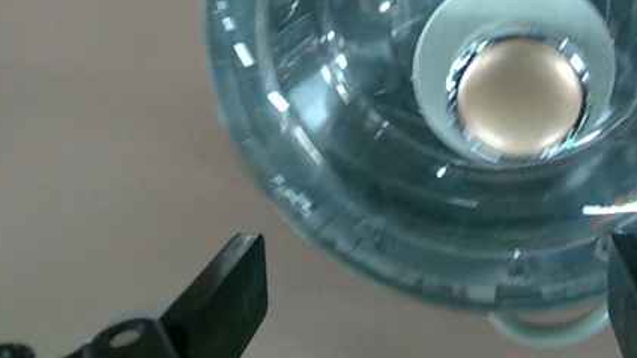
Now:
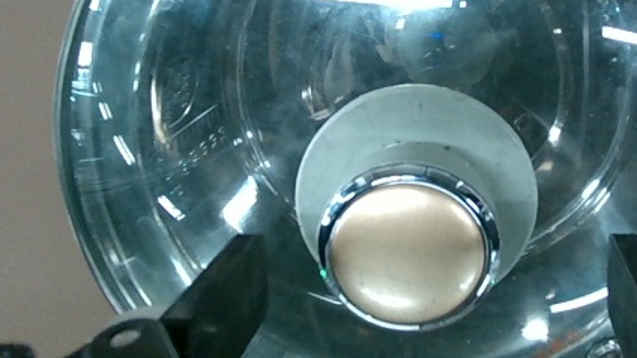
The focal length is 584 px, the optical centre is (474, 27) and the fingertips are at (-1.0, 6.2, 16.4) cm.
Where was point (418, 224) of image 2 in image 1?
[530, 74]
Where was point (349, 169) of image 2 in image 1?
[463, 39]
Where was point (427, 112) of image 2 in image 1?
out of view
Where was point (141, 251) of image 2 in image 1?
[256, 134]
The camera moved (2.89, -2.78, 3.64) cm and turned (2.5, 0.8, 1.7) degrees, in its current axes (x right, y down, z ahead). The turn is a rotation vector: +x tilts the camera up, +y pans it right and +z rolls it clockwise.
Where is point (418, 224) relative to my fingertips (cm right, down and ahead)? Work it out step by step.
Match in image 1: (530, 74)
Lens distortion: small
With the camera's turn undone = (530, 74) rotated by (-2.5, -0.8, -1.7) degrees = (524, 98)
Disparity in y = 98 - 224 = -126 px
Pixels from centre = 98 - 27 = 71 px
Depth = (focal length · move down - pixels from centre · move ahead) / disparity = (584 · (-2.78) - 71 · 3.64) / (-126) = (-1623.52 - 258.44) / (-126) = -1881.96 / (-126) = 14.9 cm
Right of the camera = (x - centre x) · depth / focal length = (418 - 474) · 14.9 / 584 = -1.4 cm
Down from the camera = (y - centre y) · depth / focal length = (224 - 27) · 14.9 / 584 = 5.0 cm
Offset = (right, down, depth) - fingertips = (-1.4, 5.0, 14.9) - (-1.0, 6.2, 16.4) = (-0.4, -1.2, -1.5) cm
Is that point where the fingertips would close? maybe
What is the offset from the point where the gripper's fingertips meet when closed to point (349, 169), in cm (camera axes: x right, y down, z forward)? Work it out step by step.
Match in image 1: (463, 39)
Lens distortion: small
With the camera's turn undone = (463, 39) rotated by (-2.5, -0.8, -1.7) degrees = (456, 65)
Disparity in x = 456 - 349 = 107 px
Pixels from centre = 456 - 474 = -18 px
Depth = (focal length · move right - pixels from centre · move ahead) / disparity = (584 · 2.89 - (-18) · 3.64) / 107 = (1687.76 - (-65.52)) / 107 = 1753.28 / 107 = 16.4 cm
Right of the camera = (x - centre x) · depth / focal length = (349 - 474) · 16.4 / 584 = -3.5 cm
Down from the camera = (y - centre y) · depth / focal length = (169 - 27) · 16.4 / 584 = 4.0 cm
Offset = (right, down, depth) - fingertips = (-3.5, 4.0, 16.4) - (-1.0, 6.2, 16.4) = (-2.5, -2.2, 0.0) cm
Is that point where the fingertips would close? no
